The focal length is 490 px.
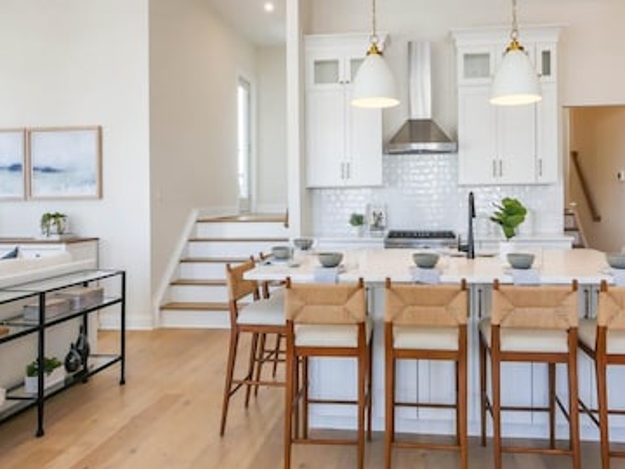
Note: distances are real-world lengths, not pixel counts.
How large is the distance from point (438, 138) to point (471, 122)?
1.22 feet

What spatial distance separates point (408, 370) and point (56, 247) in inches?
149

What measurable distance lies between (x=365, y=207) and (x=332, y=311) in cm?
307

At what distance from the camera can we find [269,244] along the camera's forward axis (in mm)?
5858

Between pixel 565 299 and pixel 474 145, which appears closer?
pixel 565 299

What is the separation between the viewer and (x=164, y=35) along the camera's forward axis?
5.50 m

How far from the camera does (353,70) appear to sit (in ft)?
15.8

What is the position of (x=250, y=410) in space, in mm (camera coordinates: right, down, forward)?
(-361, 1098, 3224)

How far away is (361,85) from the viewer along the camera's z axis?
2878mm

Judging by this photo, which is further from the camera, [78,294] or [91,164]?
[91,164]

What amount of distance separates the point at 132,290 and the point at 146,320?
34 cm

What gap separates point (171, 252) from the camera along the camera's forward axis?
5.80 metres

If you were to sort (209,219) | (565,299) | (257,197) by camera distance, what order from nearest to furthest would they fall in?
(565,299) → (209,219) → (257,197)

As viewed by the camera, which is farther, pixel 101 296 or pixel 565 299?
pixel 101 296

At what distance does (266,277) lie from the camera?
8.48ft

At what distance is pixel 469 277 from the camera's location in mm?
2290

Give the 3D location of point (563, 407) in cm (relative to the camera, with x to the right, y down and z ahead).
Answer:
(129, 88, 241)

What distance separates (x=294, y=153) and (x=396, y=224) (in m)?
1.32

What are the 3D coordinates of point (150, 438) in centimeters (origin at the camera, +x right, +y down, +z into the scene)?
(-88, 112, 294)

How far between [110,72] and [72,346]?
121 inches

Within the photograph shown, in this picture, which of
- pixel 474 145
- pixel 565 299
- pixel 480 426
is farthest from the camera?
pixel 474 145

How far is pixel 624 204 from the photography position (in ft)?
16.5

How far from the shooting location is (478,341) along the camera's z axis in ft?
8.41
